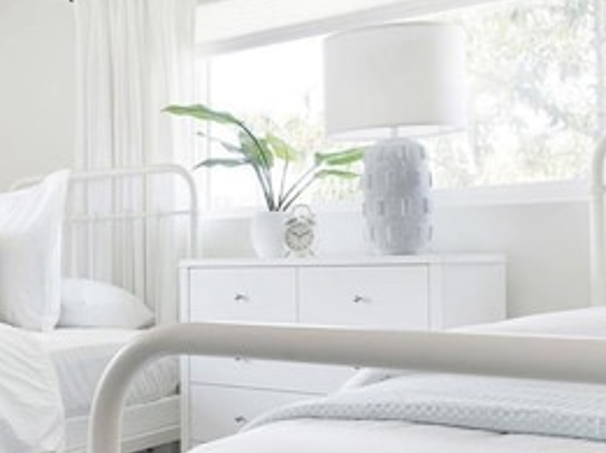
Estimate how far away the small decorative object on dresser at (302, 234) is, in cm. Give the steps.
Opposite edges: (302, 205), (299, 257)
Actual size ≈ 17.1 cm
Size in the image = √((302 - 299)² + (257 - 205)²) = 52 px
Focal length ≈ 910 px
Distance from the camera = focal length · actual size / size in the image = 910 · 17.1 / 52 = 299.3 cm
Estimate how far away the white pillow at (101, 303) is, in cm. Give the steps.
Opposite edges: (60, 312), (154, 314)
Actual size ≈ 32.4 cm
Size in the image = √((154 - 60)² + (314 - 312)²) = 94 px
Distance from the camera = focal length · actual size / size in the image = 910 · 32.4 / 94 = 313.7 cm
